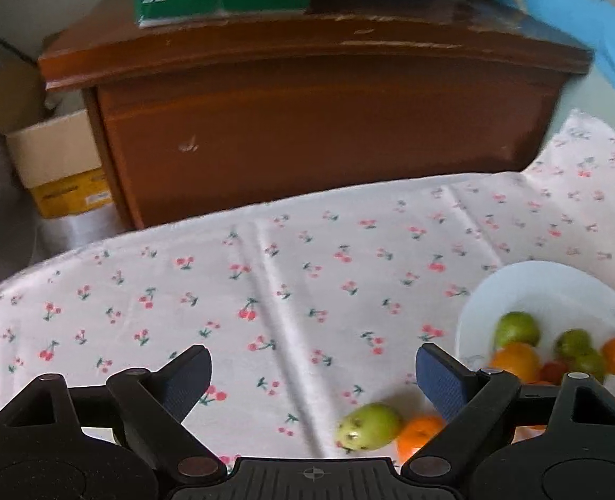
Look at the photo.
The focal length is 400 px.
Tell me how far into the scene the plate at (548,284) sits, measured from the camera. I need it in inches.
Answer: 11.2in
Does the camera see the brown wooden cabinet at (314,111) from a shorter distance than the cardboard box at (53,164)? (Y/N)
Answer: Y
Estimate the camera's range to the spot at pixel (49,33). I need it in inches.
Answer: 19.0in
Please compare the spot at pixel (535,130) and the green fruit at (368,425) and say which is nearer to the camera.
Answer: the green fruit at (368,425)
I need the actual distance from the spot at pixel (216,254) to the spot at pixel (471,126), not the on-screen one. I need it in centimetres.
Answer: 26.4cm
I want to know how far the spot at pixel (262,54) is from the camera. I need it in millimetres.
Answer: 238mm
